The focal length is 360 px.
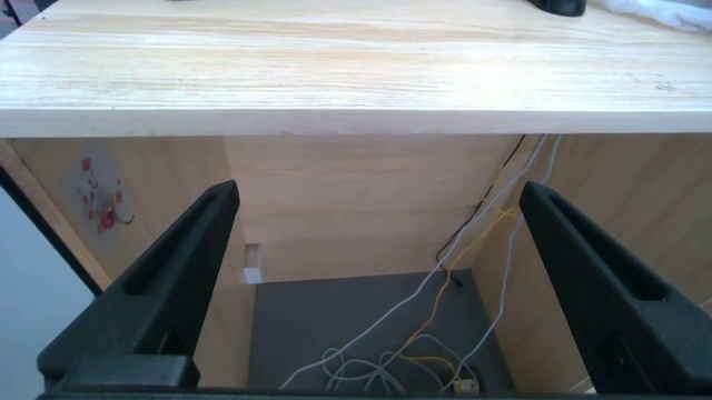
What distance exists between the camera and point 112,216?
0.324 meters

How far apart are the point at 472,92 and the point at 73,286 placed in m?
0.343

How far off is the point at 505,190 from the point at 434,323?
450 millimetres

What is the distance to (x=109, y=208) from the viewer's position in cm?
31.8

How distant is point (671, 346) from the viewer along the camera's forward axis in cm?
7.2

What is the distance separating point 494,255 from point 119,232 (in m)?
0.998

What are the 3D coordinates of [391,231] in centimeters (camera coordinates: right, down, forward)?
(10.8, 6.7, 104.4)

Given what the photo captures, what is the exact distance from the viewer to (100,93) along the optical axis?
0.205m

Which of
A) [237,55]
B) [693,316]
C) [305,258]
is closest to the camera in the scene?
[693,316]

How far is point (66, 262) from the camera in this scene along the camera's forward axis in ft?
0.923

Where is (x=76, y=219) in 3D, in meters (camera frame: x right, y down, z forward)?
(-0.208, 0.008, 0.273)

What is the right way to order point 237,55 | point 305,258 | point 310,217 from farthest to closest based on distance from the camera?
point 305,258 → point 310,217 → point 237,55

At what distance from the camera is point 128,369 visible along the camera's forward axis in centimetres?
6.5

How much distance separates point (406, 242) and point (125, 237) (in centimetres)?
83.8

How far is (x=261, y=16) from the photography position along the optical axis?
30.2cm

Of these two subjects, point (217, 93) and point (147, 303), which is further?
point (217, 93)

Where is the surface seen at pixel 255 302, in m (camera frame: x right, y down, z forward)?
(-0.293, 0.284, 1.098)

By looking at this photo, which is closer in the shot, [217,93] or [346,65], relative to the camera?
[217,93]

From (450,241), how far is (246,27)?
0.944 m

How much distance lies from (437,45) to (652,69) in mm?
189

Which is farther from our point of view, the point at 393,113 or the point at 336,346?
the point at 336,346

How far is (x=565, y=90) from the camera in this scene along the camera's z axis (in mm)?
255

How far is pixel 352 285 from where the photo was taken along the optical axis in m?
1.155
